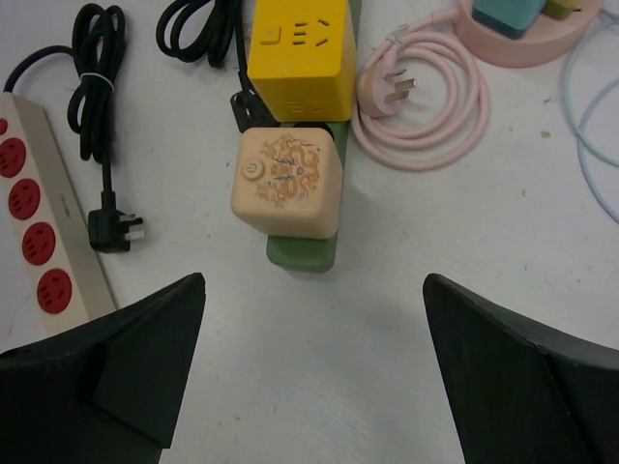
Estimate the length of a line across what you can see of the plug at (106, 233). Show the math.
Real span ~ 3.6 cm
Opposite edges: (93, 248), (124, 214)
Span in the image = sqrt((124 - 93)**2 + (248 - 214)**2) = 46 px
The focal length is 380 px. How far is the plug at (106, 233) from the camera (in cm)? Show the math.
Distance from the camera = focal length * real span / span in the image = 380 * 3.6 / 46 = 29.7 cm
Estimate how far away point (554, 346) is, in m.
0.078
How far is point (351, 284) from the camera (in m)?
0.288
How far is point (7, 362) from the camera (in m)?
0.066
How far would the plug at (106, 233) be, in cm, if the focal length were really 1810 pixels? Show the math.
Distance from the camera = focal length * real span / span in the image = 1810 * 3.6 / 46 = 141.7 cm
